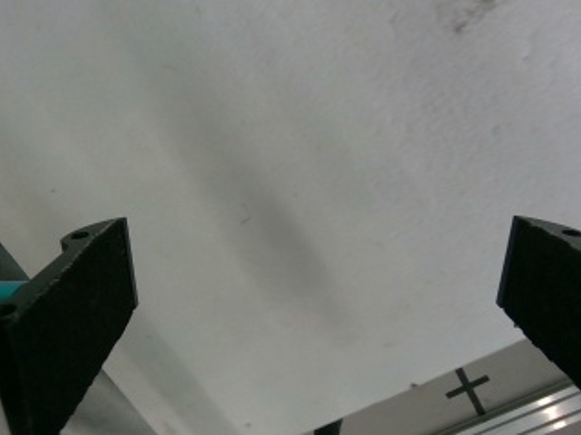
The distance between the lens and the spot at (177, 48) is 141mm.
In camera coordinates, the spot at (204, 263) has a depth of 161mm.
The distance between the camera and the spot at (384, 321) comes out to 167mm.
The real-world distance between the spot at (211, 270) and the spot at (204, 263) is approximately 4mm.
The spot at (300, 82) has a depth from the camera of 144mm.
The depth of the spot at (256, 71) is 143mm.
